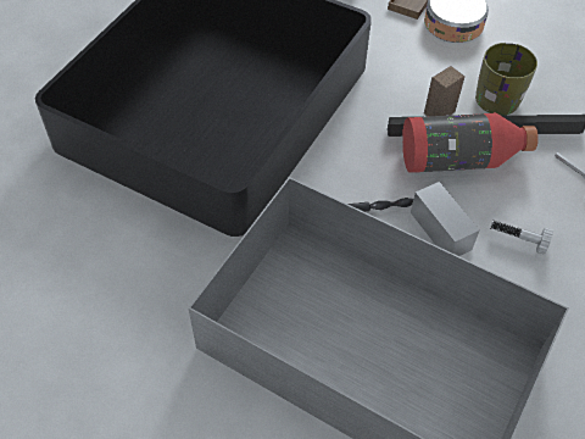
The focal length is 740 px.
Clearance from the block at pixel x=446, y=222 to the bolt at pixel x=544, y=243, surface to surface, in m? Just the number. 0.028
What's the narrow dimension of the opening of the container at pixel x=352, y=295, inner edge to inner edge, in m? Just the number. 0.183
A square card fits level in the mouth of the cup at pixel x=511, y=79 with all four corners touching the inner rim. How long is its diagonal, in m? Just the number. 0.063
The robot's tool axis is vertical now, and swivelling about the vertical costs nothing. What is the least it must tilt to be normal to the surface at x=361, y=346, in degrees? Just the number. 0
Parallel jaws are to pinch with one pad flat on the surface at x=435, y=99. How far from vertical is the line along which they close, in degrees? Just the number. 89
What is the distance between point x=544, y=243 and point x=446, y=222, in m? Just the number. 0.110
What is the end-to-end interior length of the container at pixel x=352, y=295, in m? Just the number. 0.304
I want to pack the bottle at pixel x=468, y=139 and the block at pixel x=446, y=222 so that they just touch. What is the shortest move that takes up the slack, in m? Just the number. 0.030
